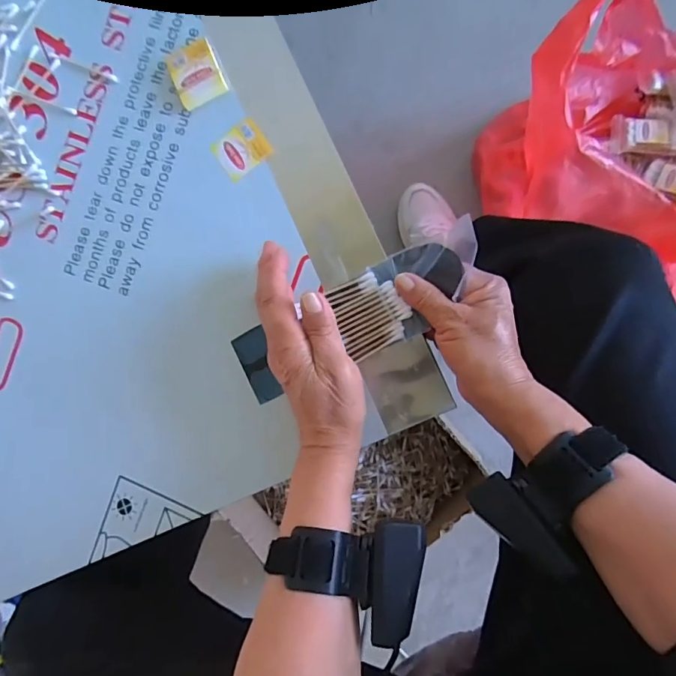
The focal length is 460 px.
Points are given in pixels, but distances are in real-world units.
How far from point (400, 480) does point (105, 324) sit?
494mm

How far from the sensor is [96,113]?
41.3cm

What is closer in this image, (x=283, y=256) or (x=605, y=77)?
(x=283, y=256)

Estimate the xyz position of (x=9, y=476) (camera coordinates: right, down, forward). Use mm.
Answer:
(-311, 131, 435)

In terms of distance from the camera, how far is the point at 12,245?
42.3 centimetres

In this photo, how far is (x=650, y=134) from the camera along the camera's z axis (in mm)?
650

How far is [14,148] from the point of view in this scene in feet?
1.367

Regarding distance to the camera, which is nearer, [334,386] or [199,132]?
[334,386]

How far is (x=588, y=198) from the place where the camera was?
606 mm

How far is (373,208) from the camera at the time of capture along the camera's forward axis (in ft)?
2.695

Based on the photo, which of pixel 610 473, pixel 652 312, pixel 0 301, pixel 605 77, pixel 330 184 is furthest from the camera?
pixel 605 77

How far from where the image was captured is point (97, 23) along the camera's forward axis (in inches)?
16.22

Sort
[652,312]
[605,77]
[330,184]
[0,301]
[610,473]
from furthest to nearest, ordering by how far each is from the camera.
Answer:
[605,77] → [0,301] → [330,184] → [652,312] → [610,473]

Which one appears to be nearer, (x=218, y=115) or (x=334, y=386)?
(x=334, y=386)

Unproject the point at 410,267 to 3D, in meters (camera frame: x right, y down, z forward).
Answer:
(0.055, -0.054, 0.352)

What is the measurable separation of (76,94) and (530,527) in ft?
1.674

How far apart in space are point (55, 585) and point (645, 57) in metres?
0.979

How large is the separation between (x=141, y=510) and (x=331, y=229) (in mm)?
290

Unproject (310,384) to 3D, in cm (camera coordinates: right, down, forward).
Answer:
(-1.8, 3.0, 29.8)

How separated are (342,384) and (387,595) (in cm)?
12.9

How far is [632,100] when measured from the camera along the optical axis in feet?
2.303

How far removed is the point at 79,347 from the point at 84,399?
4.7 cm

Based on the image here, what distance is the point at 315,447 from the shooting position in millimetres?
309
